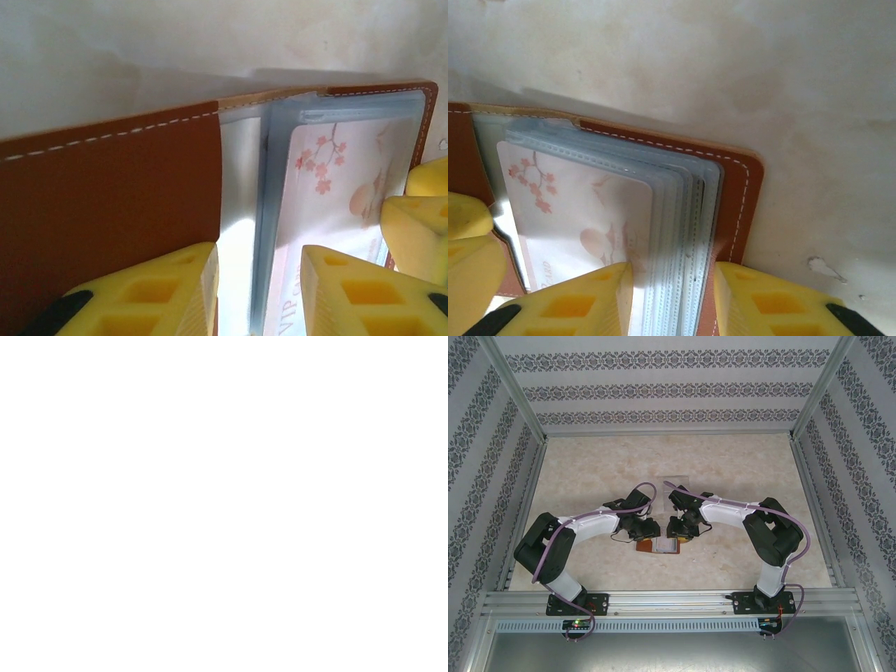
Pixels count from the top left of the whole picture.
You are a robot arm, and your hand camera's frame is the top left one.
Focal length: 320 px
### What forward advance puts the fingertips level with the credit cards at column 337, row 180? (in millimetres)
19

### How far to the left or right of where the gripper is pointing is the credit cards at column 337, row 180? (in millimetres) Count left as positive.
-25

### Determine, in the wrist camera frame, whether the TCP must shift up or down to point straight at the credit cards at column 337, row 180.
up

